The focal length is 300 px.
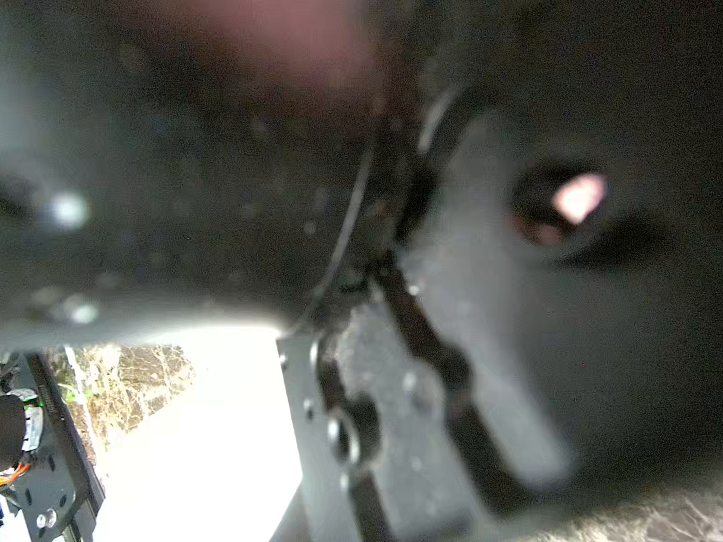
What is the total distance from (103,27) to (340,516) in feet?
0.181

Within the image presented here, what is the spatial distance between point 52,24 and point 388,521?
56 mm

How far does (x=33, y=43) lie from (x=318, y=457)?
0.051 m

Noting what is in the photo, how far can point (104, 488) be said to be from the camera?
257 millimetres

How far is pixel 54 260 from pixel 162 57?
2.2 cm

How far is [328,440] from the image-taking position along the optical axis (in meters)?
0.042

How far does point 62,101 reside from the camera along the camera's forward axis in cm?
2.8

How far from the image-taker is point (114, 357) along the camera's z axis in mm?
260

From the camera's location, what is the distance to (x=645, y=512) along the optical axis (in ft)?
0.358

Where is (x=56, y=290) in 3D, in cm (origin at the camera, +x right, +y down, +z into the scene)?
(-3.3, 0.2, 3.3)

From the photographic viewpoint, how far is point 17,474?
0.274 metres

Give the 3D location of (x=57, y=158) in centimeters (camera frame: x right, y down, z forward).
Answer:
(-2.9, -1.0, 2.9)

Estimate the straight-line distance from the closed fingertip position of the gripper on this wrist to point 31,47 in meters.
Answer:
0.102

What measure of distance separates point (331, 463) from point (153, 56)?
0.155 feet

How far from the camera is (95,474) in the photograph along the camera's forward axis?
0.263 metres

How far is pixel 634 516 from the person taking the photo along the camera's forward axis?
110 mm

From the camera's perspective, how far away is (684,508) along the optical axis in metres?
0.106

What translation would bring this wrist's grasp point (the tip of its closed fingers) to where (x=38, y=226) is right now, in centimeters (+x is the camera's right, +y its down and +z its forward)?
(-3.3, -5.7, -6.4)

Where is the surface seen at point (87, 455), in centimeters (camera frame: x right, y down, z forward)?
(-25.0, 15.7, 27.4)
